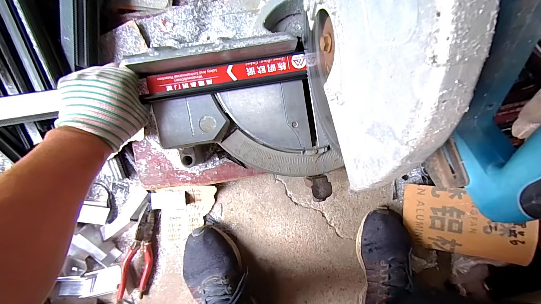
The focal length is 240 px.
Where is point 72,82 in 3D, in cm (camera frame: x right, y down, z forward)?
(-24.8, -8.8, 29.6)

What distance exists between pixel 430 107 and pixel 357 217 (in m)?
0.451

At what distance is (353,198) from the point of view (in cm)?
51.0

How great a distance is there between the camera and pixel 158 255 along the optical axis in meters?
0.485

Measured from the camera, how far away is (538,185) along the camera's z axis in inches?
5.66

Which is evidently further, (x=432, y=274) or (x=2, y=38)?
(x=432, y=274)

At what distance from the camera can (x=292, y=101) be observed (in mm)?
371

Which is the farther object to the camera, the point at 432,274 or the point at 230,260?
the point at 432,274

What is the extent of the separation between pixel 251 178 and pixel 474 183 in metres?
0.360

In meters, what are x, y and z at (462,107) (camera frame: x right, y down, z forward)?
(0.091, -0.021, 0.111)

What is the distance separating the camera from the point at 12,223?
19.1cm

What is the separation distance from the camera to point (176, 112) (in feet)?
1.182

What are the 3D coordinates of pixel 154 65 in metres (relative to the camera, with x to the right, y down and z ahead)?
(-0.156, -0.116, 0.315)

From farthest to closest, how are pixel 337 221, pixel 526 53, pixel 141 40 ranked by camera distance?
pixel 337 221 > pixel 141 40 > pixel 526 53

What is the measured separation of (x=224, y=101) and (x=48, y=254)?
0.857ft

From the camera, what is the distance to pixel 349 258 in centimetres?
52.1

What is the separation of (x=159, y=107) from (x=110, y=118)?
7.1 cm

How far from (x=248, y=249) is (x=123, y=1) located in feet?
1.753

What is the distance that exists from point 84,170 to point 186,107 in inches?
6.02

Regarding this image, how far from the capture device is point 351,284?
0.531 m

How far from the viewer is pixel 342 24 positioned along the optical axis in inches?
7.05

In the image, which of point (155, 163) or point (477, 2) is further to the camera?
point (155, 163)

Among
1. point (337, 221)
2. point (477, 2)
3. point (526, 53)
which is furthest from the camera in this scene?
point (337, 221)
